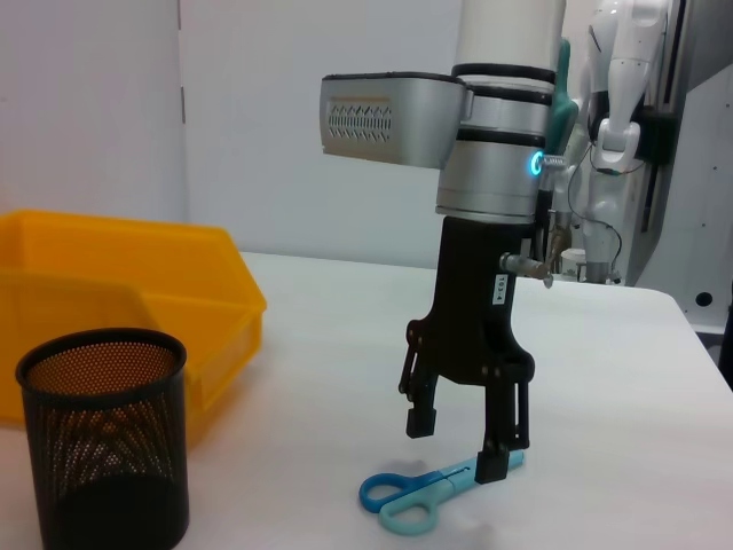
Looking through the camera, the surface at <255, 33> is about 32.3 in away.
In this image, the depth of the surface at <653, 445> is roughly 19.4 in.
The camera depth at the surface at <613, 307> is 29.4 in.
Of the surface at <614, 417> and the surface at <674, 273>, the camera is farther from the surface at <674, 273>.
The estimated depth of the surface at <640, 218> from the camera is 80.0 in.
The image puts the surface at <323, 490> at a depth of 17.0 in.
The surface at <255, 33> and the surface at <640, 218> are 60.4 in apart.
